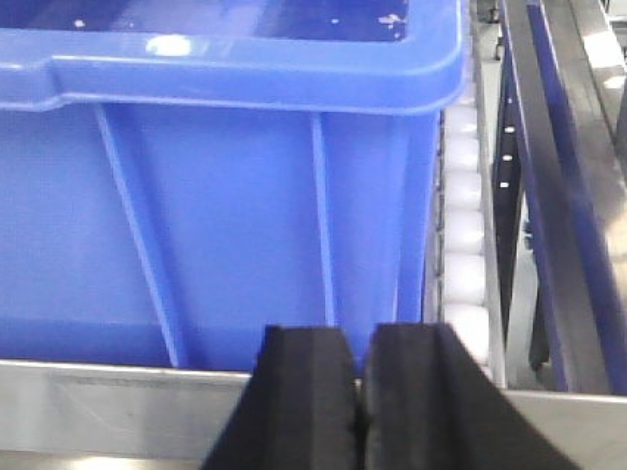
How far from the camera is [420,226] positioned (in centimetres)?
26.8

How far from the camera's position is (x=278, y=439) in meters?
0.088

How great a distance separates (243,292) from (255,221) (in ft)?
0.128

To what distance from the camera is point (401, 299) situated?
29.6 cm

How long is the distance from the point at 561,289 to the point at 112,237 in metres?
0.246

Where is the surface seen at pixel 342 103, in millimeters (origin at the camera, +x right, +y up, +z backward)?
(8, 38, -206)

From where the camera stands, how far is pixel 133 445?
33.6cm

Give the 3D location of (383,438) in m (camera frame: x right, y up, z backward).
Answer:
(0.008, -0.024, -0.089)

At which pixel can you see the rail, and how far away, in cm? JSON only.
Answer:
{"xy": [49, 404], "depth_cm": 32.8}

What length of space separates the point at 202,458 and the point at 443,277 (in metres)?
0.148

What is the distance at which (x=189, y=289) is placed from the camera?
294mm

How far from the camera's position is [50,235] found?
278 mm

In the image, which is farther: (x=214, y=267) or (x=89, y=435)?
(x=89, y=435)

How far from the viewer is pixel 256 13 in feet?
1.967

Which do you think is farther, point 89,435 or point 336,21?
point 336,21

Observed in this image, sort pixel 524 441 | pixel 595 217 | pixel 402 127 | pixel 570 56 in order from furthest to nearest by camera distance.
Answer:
pixel 570 56 → pixel 595 217 → pixel 402 127 → pixel 524 441

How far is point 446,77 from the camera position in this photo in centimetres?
20.3

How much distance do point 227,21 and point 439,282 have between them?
0.323m
